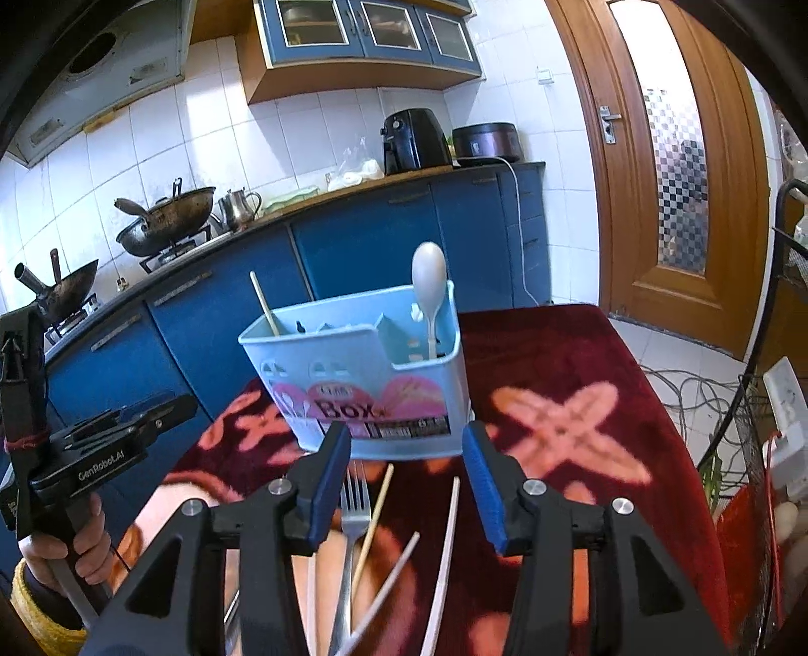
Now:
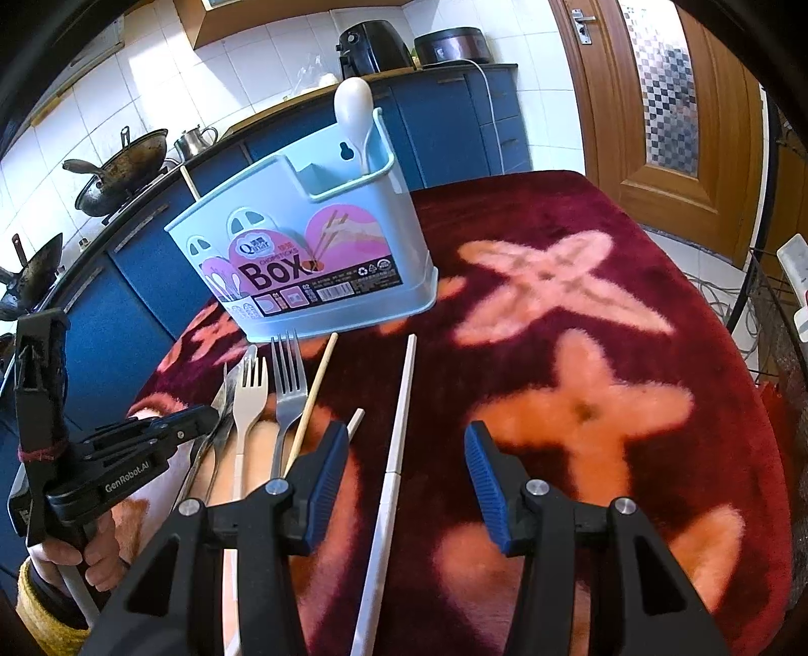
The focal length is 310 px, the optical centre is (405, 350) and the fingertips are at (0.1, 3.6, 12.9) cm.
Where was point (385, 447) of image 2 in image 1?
[437, 564]
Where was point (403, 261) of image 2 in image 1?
[455, 419]
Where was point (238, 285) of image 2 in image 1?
[306, 409]
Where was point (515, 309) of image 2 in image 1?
[535, 460]
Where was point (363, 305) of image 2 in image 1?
[415, 443]
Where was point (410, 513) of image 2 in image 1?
[453, 607]
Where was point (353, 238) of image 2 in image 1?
[420, 400]
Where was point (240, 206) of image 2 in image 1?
[327, 356]
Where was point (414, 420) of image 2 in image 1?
[457, 546]
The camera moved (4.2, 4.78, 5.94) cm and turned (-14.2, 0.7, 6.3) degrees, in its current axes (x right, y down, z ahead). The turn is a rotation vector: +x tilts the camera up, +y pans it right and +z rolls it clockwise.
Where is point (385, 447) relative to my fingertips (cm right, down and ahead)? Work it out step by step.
In image 1: (437, 564)
Lens distortion: too large to triangulate
Estimated depth ≈ 14.7 cm
Right of the camera ≈ -1.0 cm
Down from the camera ≈ 4.8 cm
Offset = (right, down, depth) - fingertips = (-1.0, 4.8, 14.7) - (0.1, 3.6, 12.9) = (-1.1, 1.2, 1.8) cm
Between the fingers? maybe
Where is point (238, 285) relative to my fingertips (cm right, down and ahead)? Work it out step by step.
In image 1: (306, 409)
Lens distortion: too large to triangulate
Estimated depth ≈ 21.8 cm
Right of the camera ≈ -13.3 cm
Down from the camera ≈ -5.1 cm
Offset = (right, down, depth) - fingertips = (-13.3, -5.1, 21.8) - (0.1, 3.6, 12.9) = (-13.4, -8.7, 8.9) cm
Between the fingers? no
